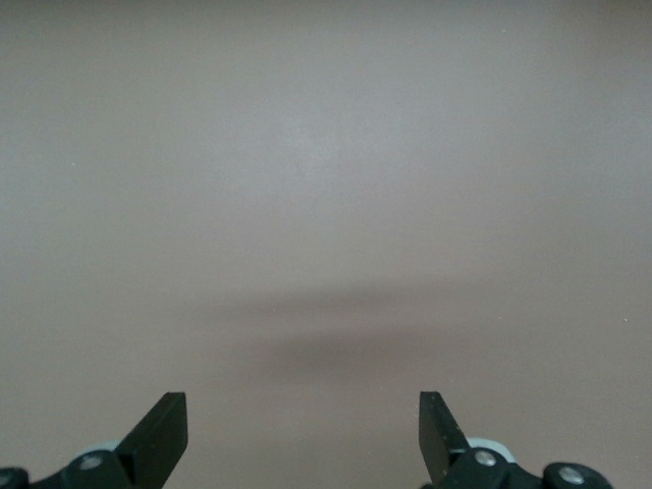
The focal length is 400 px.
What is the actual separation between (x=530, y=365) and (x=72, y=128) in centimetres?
75.5

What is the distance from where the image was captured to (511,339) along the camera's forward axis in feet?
1.951

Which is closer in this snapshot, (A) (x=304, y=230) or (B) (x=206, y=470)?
(A) (x=304, y=230)

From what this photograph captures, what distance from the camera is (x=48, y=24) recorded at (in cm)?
53.6

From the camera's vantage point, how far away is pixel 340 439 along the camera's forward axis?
0.608 m

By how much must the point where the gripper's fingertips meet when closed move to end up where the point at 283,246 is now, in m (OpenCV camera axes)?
(-0.056, -0.066, 0.410)

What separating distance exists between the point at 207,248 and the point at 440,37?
0.443 meters

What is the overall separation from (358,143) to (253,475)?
0.530 meters

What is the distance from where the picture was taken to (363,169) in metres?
0.564

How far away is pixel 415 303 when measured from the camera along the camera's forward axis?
58.6 cm

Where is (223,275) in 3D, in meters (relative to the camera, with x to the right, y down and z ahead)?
(-0.154, 0.039, 0.577)

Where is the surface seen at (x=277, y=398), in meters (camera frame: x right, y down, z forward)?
(-0.078, 0.228, 0.599)

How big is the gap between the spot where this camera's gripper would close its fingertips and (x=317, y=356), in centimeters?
44.0

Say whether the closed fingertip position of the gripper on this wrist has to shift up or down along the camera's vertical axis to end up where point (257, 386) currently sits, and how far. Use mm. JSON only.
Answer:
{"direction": "down", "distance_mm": 146}

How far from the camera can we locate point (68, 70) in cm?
54.3

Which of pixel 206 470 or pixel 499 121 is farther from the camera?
pixel 206 470

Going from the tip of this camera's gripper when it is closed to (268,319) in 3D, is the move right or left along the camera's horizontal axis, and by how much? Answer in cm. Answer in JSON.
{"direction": "left", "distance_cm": 8.0}

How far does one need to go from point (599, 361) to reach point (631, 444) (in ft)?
0.480

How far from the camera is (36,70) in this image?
0.542m

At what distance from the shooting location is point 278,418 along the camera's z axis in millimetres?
602

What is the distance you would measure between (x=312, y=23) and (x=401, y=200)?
0.273 metres

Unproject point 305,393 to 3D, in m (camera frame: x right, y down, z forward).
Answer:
(-0.037, 0.220, 0.599)

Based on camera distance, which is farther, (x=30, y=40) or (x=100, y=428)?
(x=100, y=428)

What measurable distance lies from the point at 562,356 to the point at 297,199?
0.466 m

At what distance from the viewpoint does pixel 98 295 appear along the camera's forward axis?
578mm
